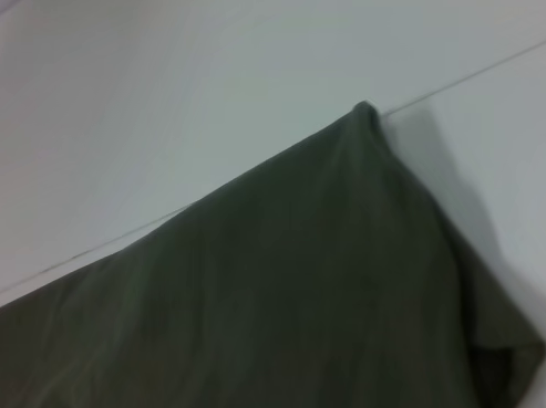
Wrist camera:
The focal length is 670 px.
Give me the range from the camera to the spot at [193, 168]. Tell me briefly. 44.7 centimeters.
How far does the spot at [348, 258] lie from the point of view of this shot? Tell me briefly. Roughly 30.8 centimeters.
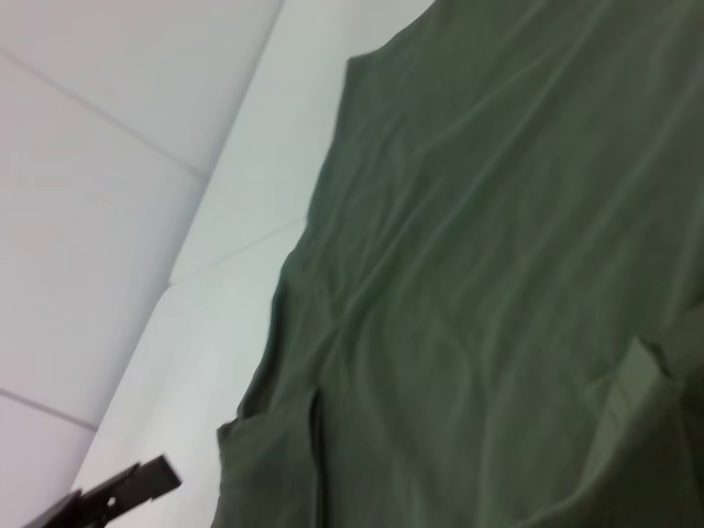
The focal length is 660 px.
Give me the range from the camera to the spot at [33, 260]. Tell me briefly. 83.2 centimeters.
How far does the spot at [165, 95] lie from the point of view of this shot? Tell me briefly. Roughly 98.4 centimeters.
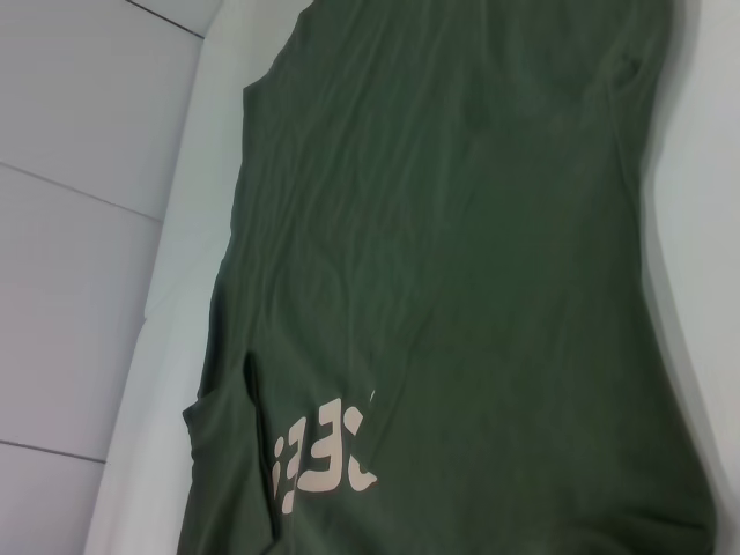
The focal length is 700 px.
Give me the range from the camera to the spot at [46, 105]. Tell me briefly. 110.1 centimeters.
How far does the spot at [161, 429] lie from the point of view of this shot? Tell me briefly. Roughly 75.7 centimeters.
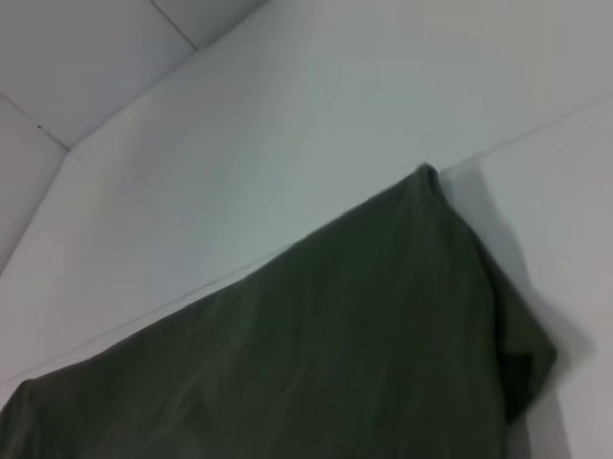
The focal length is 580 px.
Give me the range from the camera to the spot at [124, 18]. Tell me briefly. 98.7 centimeters.
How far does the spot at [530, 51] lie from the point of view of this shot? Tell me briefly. Roughly 40.9 centimeters.
